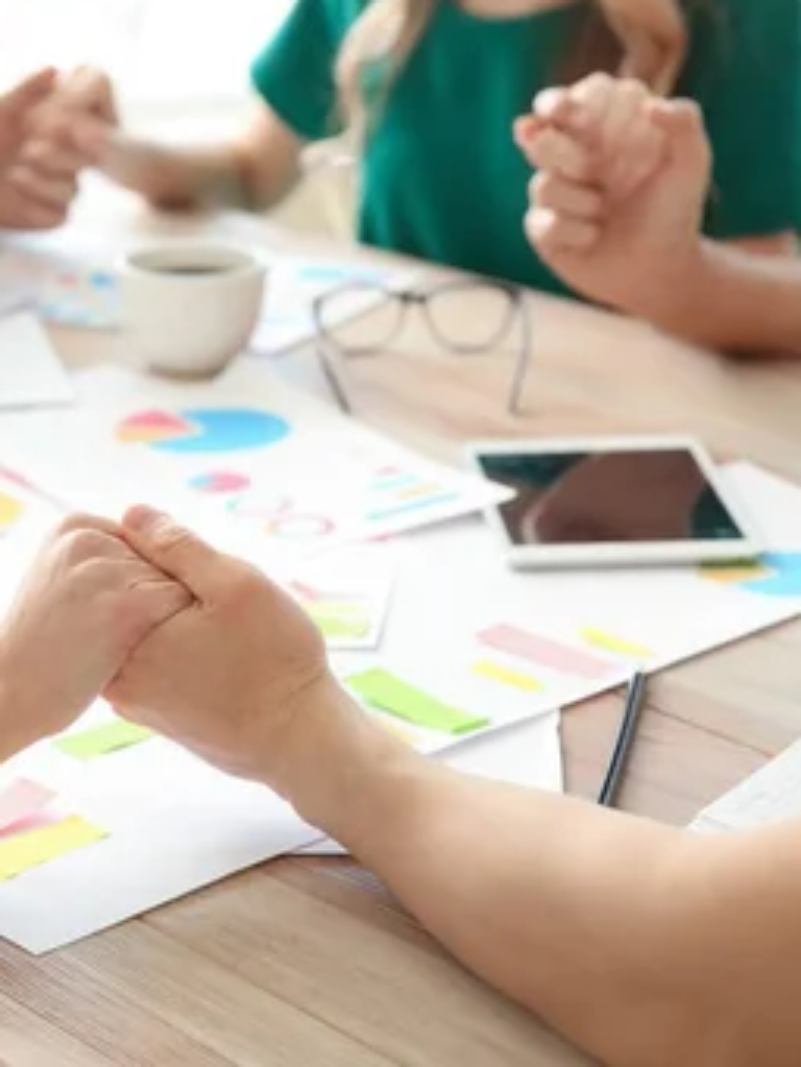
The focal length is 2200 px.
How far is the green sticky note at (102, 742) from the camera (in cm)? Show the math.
Endpoints: (51, 746), (152, 736)
Real size ~ 4.8 cm
Apparent size = sqrt((152 - 51)**2 + (746 - 736)**2) = 101 px
Depth = focal length * real size / apparent size = 2200 * 4.8 / 101 = 104.6 cm
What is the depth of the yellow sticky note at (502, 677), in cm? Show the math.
Endpoints: (472, 663), (542, 690)
Real size ~ 3.7 cm
Apparent size = sqrt((542 - 472)**2 + (690 - 663)**2) = 75 px
Depth = focal length * real size / apparent size = 2200 * 3.7 / 75 = 108.5 cm
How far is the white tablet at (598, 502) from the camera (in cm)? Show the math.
Endpoints: (489, 518), (747, 513)
Real size ~ 14.9 cm
Apparent size = sqrt((747 - 489)**2 + (518 - 513)**2) = 258 px
Depth = focal length * real size / apparent size = 2200 * 14.9 / 258 = 127.1 cm
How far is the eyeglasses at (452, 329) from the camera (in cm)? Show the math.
Endpoints: (312, 341), (532, 346)
Real size ~ 16.3 cm
Apparent size = sqrt((532 - 312)**2 + (346 - 341)**2) = 220 px
Depth = focal length * real size / apparent size = 2200 * 16.3 / 220 = 163.0 cm
